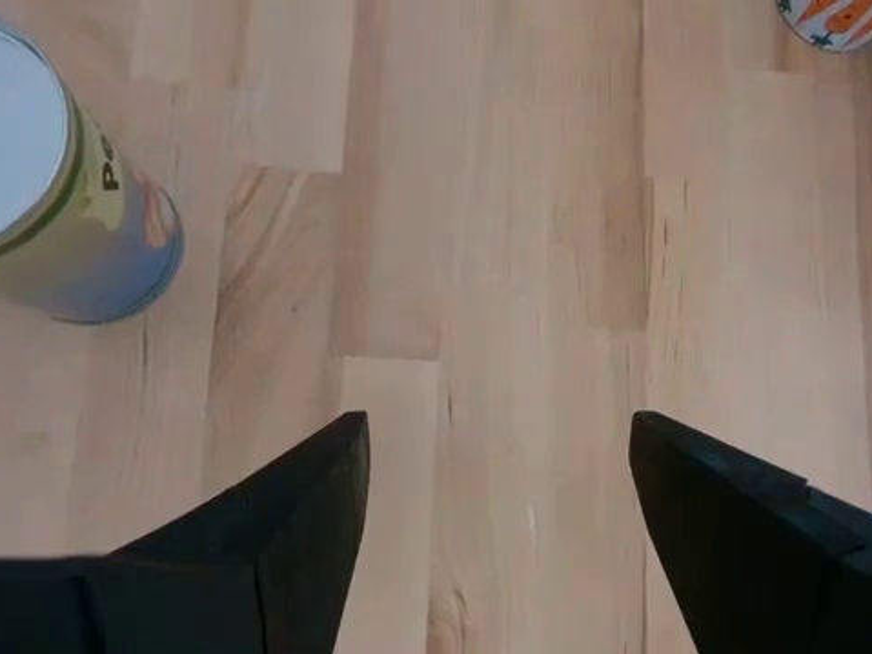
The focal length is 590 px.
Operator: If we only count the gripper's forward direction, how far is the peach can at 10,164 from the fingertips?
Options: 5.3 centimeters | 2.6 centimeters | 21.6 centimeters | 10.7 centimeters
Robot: 5.3 centimeters
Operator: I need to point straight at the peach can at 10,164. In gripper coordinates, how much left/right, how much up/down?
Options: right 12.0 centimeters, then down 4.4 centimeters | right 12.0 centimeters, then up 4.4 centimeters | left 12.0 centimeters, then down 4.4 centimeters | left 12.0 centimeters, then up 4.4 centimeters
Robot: left 12.0 centimeters, then up 4.4 centimeters
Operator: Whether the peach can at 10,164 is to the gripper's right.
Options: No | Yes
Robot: No
